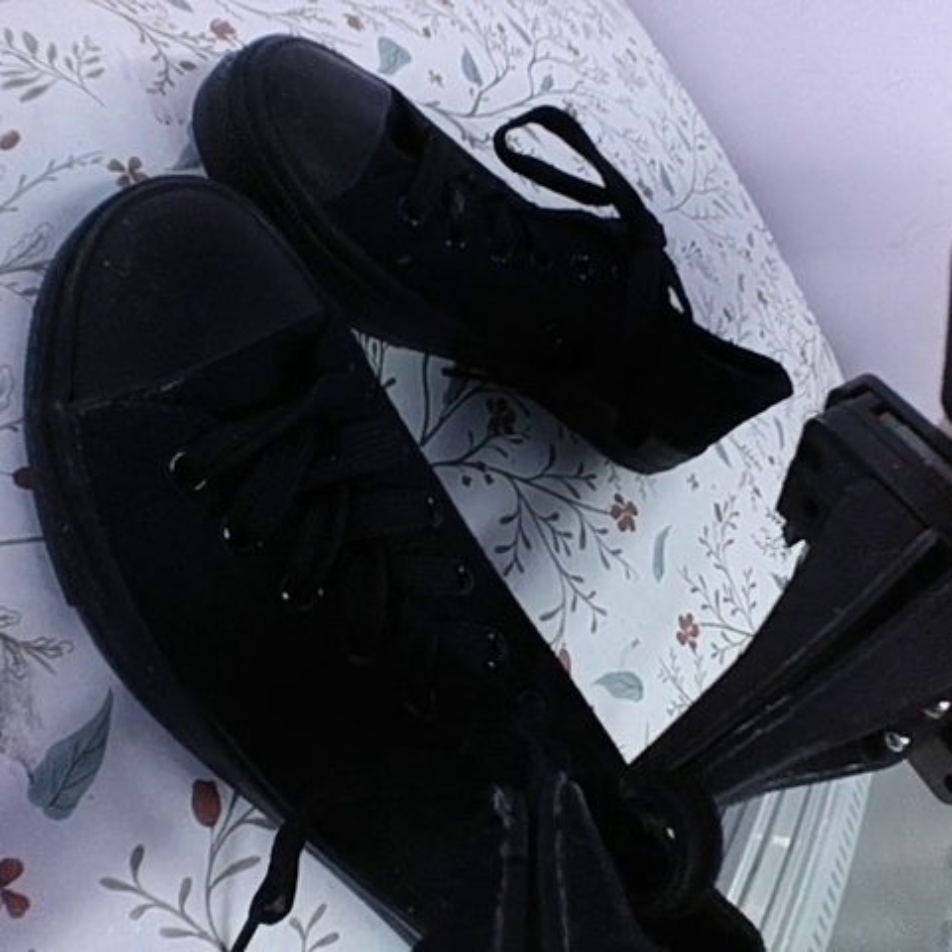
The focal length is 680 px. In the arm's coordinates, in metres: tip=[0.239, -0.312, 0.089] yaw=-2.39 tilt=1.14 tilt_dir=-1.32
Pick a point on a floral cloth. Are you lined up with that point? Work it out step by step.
Floral cloth: at (62, 828)
Where the gripper would land if lowered vertically: (356, 798)
Offset right in the image ≈ -0.054 m
Offset up in the image ≈ -0.017 m
Image right, in the arm's axes = (cos(yaw), sin(yaw)) = (cos(-2.39), sin(-2.39)) = (-0.731, -0.683)
Image up, in the arm's axes = (-sin(yaw), cos(yaw)) = (0.683, -0.731)
Move = offset right * image right + offset up * image up = -0.054 * (-0.731, -0.683) + (-0.017) * (0.683, -0.731) = (0.028, 0.049) m
Target = tip + move = (0.239, -0.312) + (0.028, 0.049) = (0.267, -0.263) m
Distance to move = sqrt(0.028^2 + 0.049^2) = 0.056 m
Lined up (within 0.02 m)? 0.056 >= 0.02, so no
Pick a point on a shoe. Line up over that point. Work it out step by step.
Shoe: at (560, 302)
Where the gripper would land if lowered vertically: (356, 798)
Offset right in the image ≈ 0.049 m
Offset up in the image ≈ 0.148 m
Image right, in the arm's axes = (cos(yaw), sin(yaw)) = (cos(-2.39), sin(-2.39)) = (-0.731, -0.683)
Image up, in the arm's axes = (-sin(yaw), cos(yaw)) = (0.683, -0.731)
Move = offset right * image right + offset up * image up = 0.049 * (-0.731, -0.683) + 0.148 * (0.683, -0.731) = (0.065, -0.142) m
Target = tip + move = (0.239, -0.312) + (0.065, -0.142) = (0.304, -0.454) m
Distance to move = sqrt(0.065^2 + (-0.142)^2) = 0.156 m
Lined up to begin with (within 0.02 m)? 0.156 >= 0.02, so no
